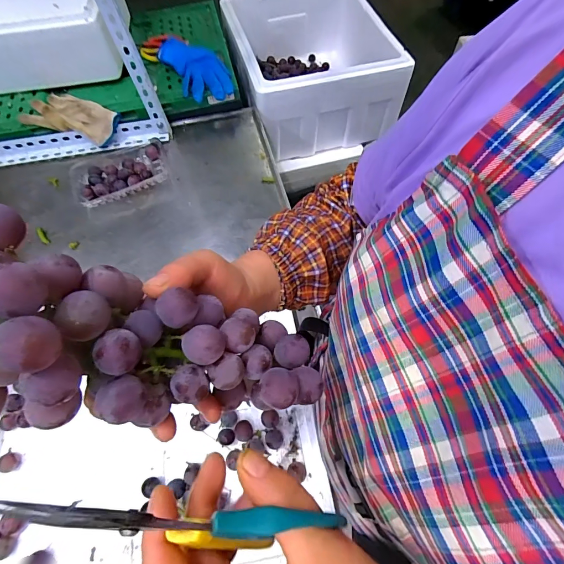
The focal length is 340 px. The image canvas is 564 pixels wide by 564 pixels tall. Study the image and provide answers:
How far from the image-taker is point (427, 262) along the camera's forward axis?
0.196 meters

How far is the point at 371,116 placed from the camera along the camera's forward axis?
2.714 feet

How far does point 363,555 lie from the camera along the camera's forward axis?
5.92 inches

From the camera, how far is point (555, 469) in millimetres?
146

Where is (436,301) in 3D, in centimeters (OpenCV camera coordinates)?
(8.8, 1.1, 19.1)

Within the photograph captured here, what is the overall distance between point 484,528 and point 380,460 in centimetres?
6.4

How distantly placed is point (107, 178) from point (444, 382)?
68.5 centimetres

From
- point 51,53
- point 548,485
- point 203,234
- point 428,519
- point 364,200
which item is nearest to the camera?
point 548,485

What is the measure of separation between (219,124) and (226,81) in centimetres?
8.7

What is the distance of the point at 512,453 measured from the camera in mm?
160

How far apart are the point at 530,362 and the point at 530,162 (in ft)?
0.313

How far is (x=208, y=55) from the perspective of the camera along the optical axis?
724 mm

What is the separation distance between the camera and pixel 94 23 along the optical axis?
2.095ft

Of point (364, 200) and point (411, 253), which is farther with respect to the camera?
point (364, 200)

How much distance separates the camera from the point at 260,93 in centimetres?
70.6

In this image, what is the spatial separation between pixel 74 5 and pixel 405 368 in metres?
1.097

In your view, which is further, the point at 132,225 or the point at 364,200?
the point at 132,225

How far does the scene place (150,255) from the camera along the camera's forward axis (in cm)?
59.8

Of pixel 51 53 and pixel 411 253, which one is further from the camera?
pixel 51 53

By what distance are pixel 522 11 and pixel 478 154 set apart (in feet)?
0.246

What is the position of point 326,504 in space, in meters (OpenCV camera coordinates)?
(0.051, 0.253, 0.383)

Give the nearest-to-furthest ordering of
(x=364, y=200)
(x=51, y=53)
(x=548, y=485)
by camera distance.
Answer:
1. (x=548, y=485)
2. (x=364, y=200)
3. (x=51, y=53)

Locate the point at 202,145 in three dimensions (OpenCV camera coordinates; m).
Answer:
(-0.170, -0.292, 0.716)
